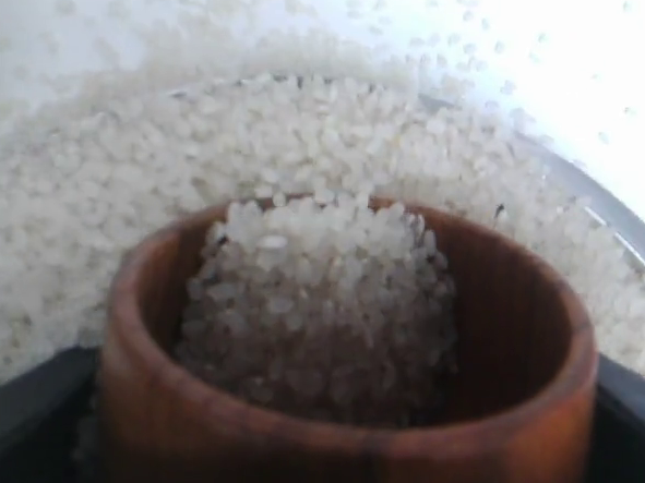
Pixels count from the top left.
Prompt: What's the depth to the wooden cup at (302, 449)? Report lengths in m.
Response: About 0.058 metres from the camera.

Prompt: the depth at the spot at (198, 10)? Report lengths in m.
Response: Close to 0.175 metres.

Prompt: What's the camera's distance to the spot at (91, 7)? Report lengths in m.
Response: Looks like 0.173 metres.

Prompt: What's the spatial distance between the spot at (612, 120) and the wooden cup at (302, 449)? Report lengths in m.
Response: 0.166 metres or so.

